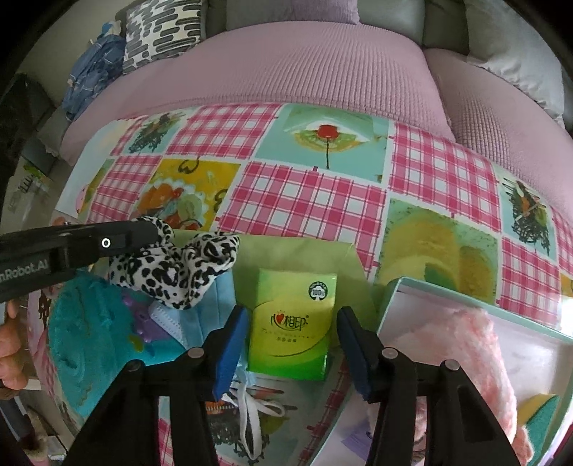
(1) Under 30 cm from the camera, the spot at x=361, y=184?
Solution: yes
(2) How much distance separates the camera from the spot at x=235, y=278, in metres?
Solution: About 0.151 m.
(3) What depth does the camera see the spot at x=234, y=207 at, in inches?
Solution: 6.8 in, roughly.
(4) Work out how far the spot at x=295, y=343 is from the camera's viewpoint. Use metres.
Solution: It's 0.113 m away.
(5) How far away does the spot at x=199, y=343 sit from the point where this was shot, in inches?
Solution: The depth is 4.9 in.
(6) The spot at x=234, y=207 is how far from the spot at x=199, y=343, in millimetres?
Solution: My estimate is 108 mm.
